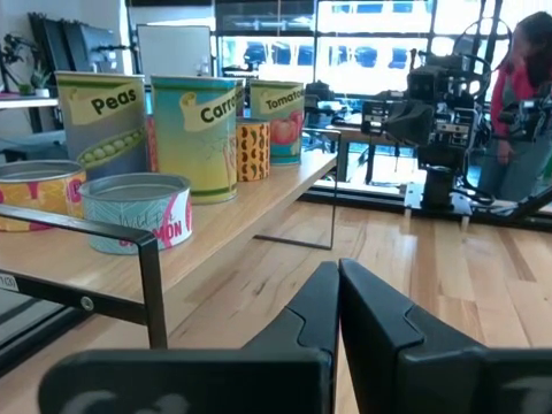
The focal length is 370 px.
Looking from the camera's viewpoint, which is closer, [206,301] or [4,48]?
[206,301]

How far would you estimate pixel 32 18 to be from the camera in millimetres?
3787

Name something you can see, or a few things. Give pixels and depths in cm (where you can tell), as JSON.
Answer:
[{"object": "shelf", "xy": [263, 201], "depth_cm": 31.9}, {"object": "pea can", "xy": [102, 121], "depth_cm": 30.5}, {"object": "tomato can", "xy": [274, 115]}]

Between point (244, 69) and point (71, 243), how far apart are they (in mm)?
4056

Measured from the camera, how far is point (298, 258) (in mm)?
543

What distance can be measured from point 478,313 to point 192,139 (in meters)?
0.37

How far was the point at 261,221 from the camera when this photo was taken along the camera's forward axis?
0.29 metres

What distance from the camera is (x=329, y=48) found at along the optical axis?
361.7 cm

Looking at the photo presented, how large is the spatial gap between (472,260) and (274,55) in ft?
12.13

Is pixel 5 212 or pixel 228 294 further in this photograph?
pixel 228 294

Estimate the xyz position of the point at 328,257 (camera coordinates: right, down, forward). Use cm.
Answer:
(7.8, 7.4, 54.9)

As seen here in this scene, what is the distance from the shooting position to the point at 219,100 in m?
0.29

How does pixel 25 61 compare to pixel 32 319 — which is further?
pixel 25 61

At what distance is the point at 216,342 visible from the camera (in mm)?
371

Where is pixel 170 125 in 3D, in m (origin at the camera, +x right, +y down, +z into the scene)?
(-0.079, -0.061, 0.289)

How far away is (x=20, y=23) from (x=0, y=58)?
0.65m

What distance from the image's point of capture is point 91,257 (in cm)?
21.9

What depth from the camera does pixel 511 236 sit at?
0.63 meters
